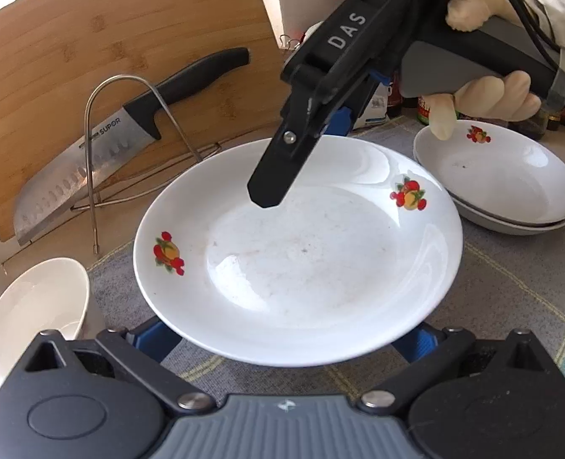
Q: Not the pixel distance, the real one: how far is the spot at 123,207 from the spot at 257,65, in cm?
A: Roughly 22.2 cm.
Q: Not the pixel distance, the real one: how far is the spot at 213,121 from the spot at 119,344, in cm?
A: Roughly 26.0 cm.
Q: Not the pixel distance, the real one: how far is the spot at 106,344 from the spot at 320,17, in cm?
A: Roughly 49.9 cm.
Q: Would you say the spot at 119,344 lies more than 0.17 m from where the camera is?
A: Nope.
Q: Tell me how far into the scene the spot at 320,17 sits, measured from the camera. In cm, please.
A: Roughly 40.1 cm.
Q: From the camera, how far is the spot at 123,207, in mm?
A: Roughly 334 mm.
